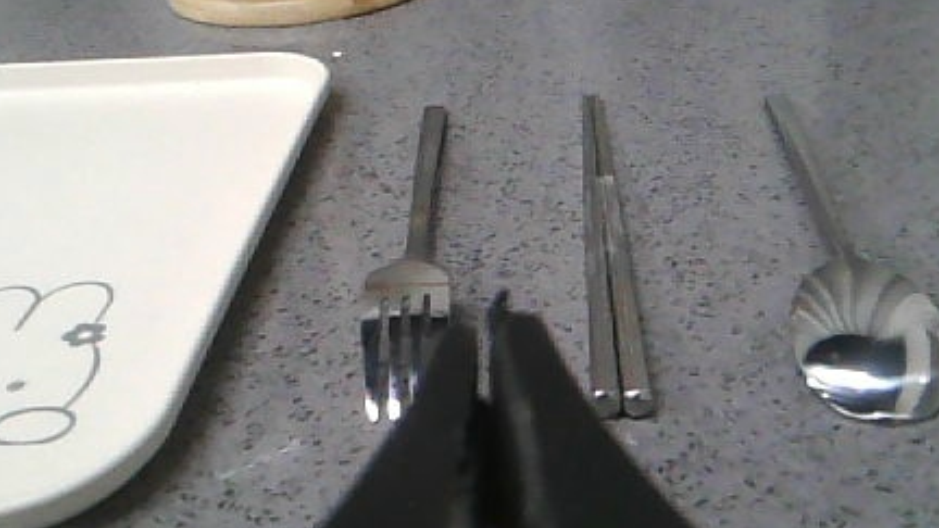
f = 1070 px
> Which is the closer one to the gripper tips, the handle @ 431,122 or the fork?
The fork
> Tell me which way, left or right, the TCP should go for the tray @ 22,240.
Left
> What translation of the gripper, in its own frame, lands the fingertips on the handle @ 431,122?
2.0 cm left / 7.8 cm down / 28.2 cm forward
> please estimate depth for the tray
Approx. 34.9 cm
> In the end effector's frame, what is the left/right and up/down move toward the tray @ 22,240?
15.0 cm left / 9.2 cm down
